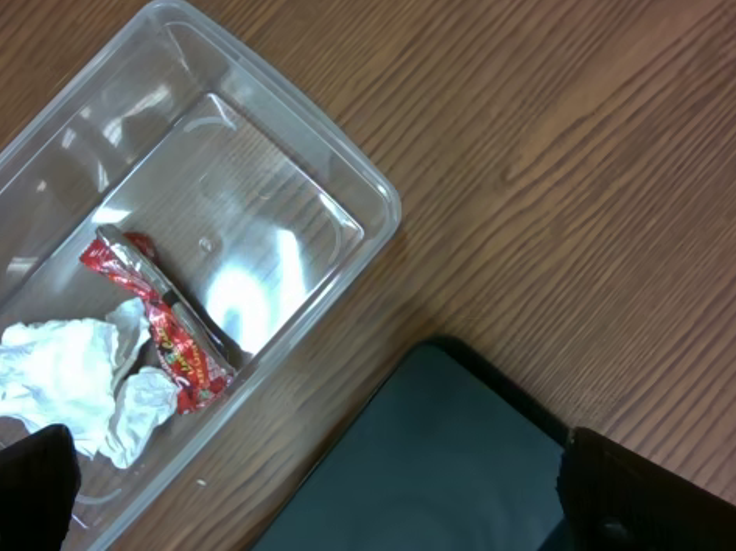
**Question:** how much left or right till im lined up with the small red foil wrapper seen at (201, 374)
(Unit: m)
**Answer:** left: 0.076

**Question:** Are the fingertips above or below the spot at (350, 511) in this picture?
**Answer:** above

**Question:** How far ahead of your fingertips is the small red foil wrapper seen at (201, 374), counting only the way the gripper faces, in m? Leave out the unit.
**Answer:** 0.198

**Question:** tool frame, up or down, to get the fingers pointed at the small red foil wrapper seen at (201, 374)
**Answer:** down

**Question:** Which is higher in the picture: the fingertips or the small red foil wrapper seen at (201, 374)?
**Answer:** the small red foil wrapper seen at (201, 374)

